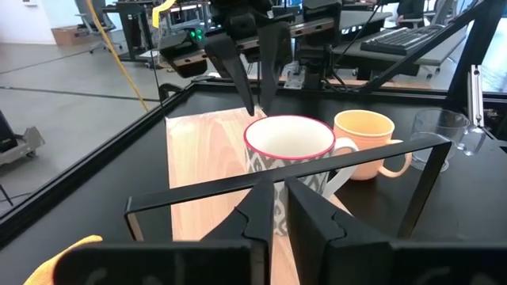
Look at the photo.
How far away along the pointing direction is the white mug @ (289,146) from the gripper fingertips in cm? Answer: 12.6
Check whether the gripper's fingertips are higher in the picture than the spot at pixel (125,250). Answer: yes
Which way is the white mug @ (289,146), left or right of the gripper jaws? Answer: right
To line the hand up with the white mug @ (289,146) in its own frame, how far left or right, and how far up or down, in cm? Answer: right by 2.1, down by 2.7
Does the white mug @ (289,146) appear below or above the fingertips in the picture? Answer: above
